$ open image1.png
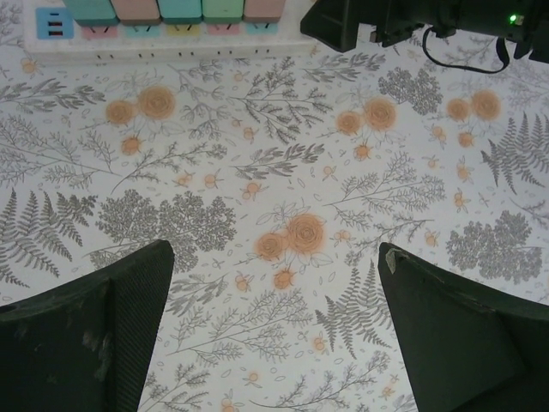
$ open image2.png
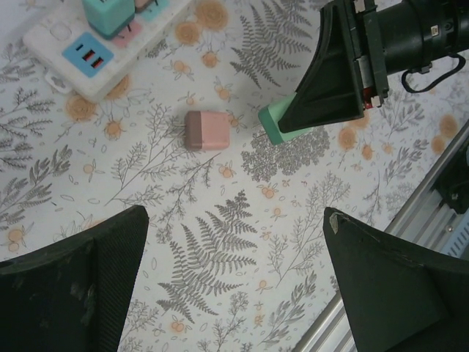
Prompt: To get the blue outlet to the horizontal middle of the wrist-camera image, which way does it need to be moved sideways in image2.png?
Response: right

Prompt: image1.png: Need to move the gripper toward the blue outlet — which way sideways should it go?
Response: left

